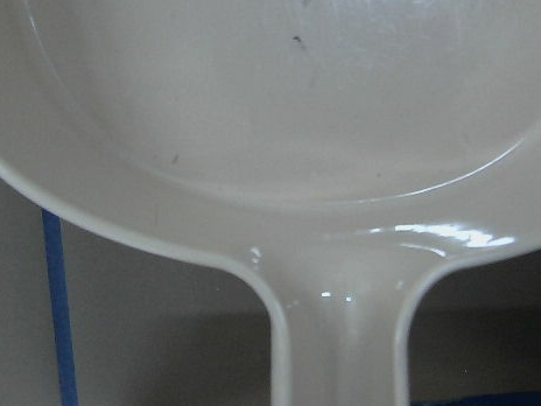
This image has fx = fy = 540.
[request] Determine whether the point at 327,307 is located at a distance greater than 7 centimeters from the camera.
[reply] yes
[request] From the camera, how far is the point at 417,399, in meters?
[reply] Looks like 0.327 meters.
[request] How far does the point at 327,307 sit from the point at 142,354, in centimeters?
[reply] ~19.5 centimeters
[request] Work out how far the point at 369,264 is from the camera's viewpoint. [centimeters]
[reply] Estimated at 17.6 centimeters.
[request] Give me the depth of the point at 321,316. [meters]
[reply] Somewhere near 0.166 meters.
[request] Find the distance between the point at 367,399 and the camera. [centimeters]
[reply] It's roughly 15.8 centimeters from the lens.
